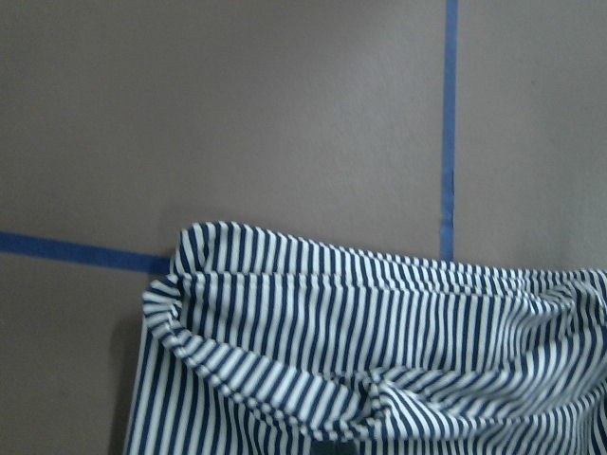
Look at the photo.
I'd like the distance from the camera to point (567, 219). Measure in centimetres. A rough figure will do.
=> 31cm
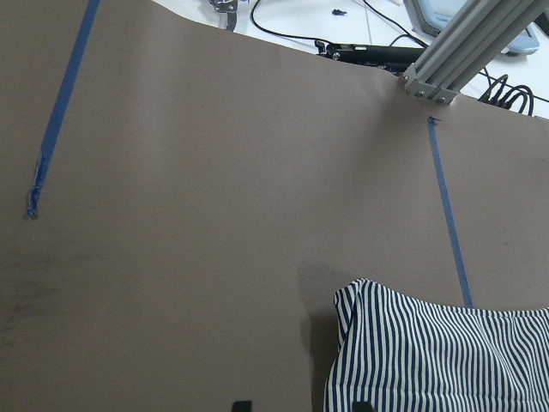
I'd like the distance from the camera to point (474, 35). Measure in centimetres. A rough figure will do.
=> 42cm
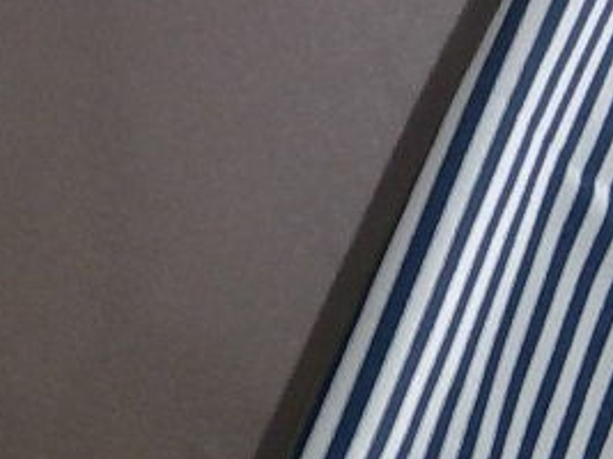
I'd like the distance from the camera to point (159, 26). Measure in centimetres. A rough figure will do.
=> 16cm
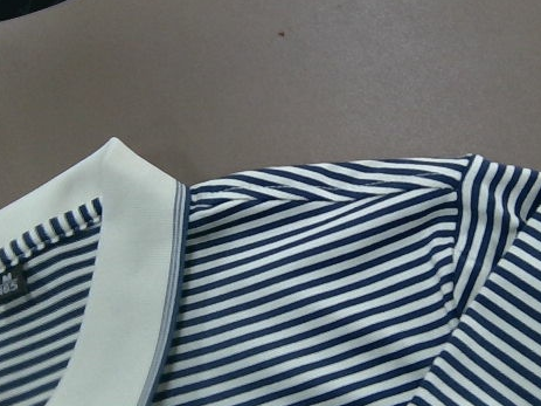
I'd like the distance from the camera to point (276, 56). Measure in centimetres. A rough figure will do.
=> 26cm
